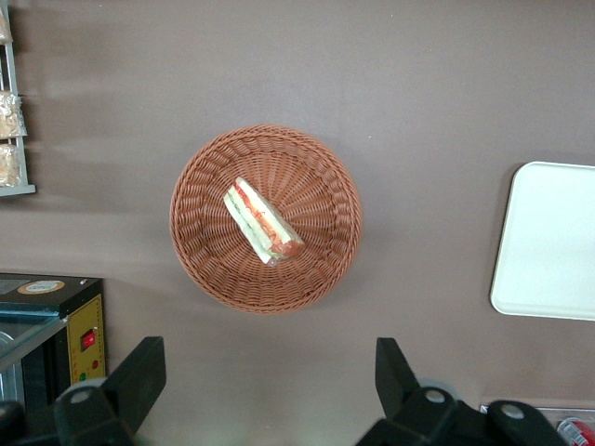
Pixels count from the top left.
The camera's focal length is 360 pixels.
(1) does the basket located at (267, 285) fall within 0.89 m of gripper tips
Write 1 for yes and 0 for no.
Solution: 1
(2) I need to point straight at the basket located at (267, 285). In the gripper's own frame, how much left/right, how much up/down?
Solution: left by 0.040 m and down by 0.116 m
